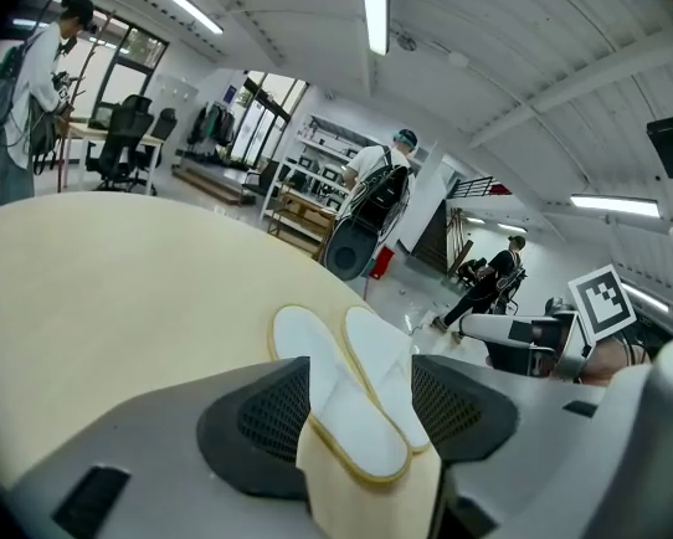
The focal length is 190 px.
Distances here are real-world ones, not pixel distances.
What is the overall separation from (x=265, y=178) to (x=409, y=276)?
3479 mm

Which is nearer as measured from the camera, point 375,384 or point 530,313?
point 375,384

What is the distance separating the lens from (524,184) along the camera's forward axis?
229.6cm

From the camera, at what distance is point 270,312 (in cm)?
30.7

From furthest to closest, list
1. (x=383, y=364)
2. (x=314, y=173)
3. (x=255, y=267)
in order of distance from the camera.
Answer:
(x=314, y=173), (x=255, y=267), (x=383, y=364)

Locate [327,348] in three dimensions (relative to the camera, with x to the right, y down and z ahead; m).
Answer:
(-0.015, 0.115, 0.264)

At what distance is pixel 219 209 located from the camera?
2.611 meters

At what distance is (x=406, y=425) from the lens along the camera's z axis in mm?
188

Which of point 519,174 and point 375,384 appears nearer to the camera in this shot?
point 375,384

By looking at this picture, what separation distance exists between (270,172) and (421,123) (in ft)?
9.016

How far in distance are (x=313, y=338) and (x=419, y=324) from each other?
7.339ft

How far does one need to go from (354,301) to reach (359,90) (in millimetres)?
3811

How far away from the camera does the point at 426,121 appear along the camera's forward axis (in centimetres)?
243.1

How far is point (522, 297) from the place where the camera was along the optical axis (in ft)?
10.430

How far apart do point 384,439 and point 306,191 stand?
3.334m

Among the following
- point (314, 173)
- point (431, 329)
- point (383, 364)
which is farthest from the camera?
point (314, 173)

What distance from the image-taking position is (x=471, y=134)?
222.6 centimetres

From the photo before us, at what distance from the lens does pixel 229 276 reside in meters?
0.341

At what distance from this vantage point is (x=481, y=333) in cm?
16.7

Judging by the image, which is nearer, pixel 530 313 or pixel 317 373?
pixel 317 373

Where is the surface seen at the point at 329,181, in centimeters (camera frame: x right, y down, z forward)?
(-12.2, -130.2, 265.3)

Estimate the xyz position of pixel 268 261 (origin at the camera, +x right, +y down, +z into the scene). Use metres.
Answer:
(-0.166, -0.019, 0.456)

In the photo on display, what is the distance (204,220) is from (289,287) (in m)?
0.342
